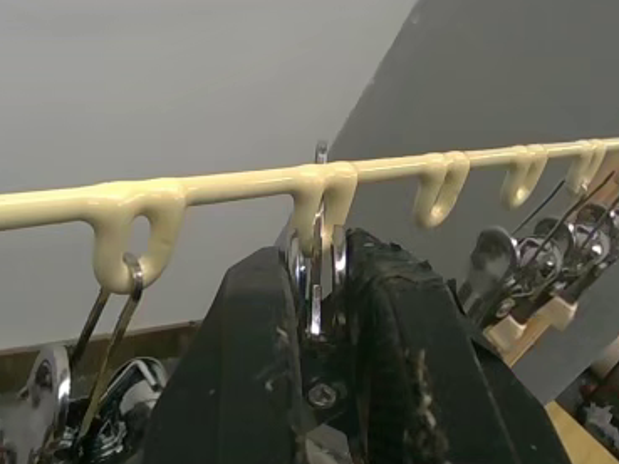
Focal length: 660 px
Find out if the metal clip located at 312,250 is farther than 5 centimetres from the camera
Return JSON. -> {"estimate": true}
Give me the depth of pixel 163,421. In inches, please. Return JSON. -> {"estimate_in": 3}
